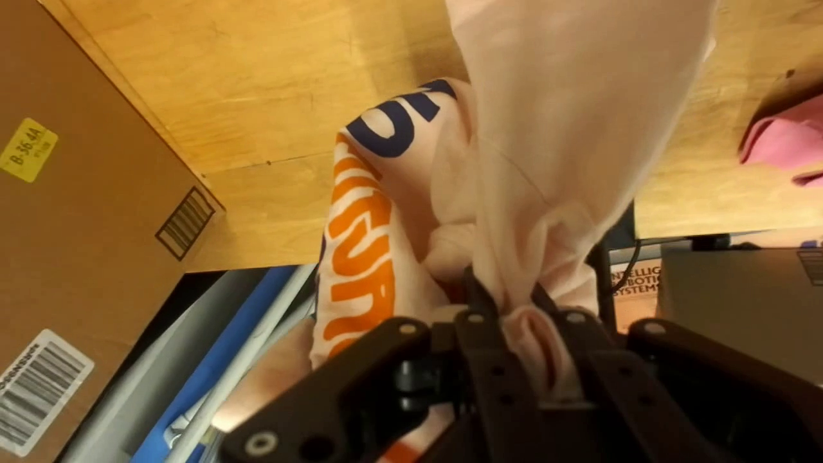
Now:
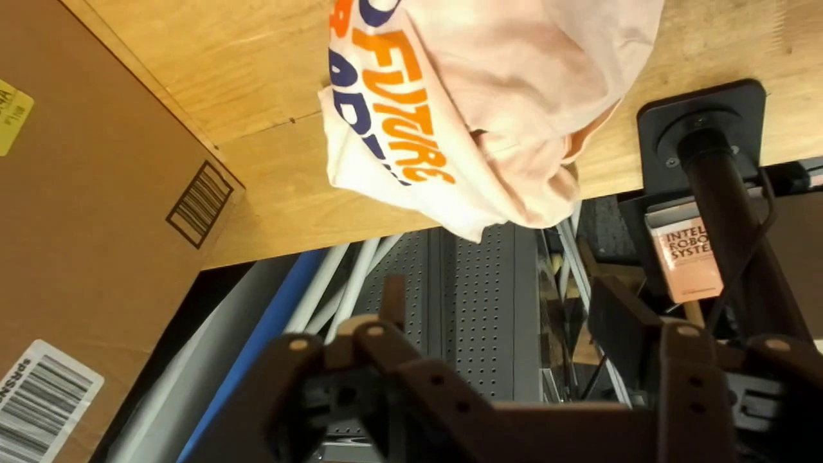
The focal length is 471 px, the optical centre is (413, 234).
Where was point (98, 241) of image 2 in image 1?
[99, 252]
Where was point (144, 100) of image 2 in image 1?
[146, 136]
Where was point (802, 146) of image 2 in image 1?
[663, 224]
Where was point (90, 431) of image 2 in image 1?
[80, 405]
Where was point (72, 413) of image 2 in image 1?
[67, 389]
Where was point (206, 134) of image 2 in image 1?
[195, 165]
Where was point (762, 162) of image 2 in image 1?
[636, 233]
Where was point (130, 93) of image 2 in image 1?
[135, 130]
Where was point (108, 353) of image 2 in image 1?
[98, 343]
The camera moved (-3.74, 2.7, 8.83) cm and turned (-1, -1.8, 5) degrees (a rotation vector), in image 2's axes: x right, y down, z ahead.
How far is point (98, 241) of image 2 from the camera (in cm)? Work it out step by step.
In image 1: (99, 252)
Lens distortion: small
Corrected for the turn = (99, 252) rotated by (1, 1.8, -5) degrees = (123, 270)
Shift in y = 270 - 241 = 29 px
Pixels from centre = 270 - 234 = 36 px
Depth = (focal length * move down - pixels from centre * move ahead) / shift = (471 * 2.7 - 36 * 8.83) / 29 = (1271.7 - 317.88) / 29 = 953.82 / 29 = 32.9 cm
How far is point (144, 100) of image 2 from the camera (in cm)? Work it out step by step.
In image 1: (146, 136)
Lens distortion: small
Corrected for the turn = (146, 136) rotated by (1, 1.8, -5) degrees = (157, 152)
Shift in y = 152 - 100 = 52 px
Pixels from centre = 152 - 234 = -82 px
Depth = (focal length * move down - pixels from centre * move ahead) / shift = (471 * 2.7 - (-82) * 8.83) / 52 = (1271.7 - (-724.06)) / 52 = 1995.76 / 52 = 38.4 cm
